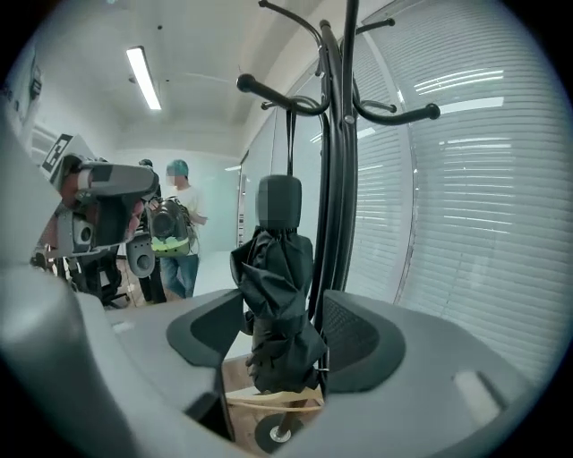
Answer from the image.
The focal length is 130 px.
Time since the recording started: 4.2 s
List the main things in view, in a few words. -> Umbrella, coat rack, gripper jaws, blinds, people, ceiling light
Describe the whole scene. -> A gripper's two jaws are on either side of a folded black umbrella that hangs from a dark stand with curved hooks. Windows with pale blinds are on the right, and people and robotic equipment are on the left. The room has white walls and a bright ceiling light.
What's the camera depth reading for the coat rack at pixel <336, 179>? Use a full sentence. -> The coat rack at pixel <336, 179> lies at roughly 148 millimeters from the camera.
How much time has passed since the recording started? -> 4.2 s
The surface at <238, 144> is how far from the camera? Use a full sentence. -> From the lens, the surface at <238, 144> is about 2119 millimeters away.
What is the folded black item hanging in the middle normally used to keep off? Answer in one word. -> Rain
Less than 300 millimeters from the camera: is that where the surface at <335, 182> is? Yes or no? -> Yes
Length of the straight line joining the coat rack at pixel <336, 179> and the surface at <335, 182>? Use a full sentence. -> The direct distance between the coat rack at pixel <336, 179> and the surface at <335, 182> works out to 4 millimeters.
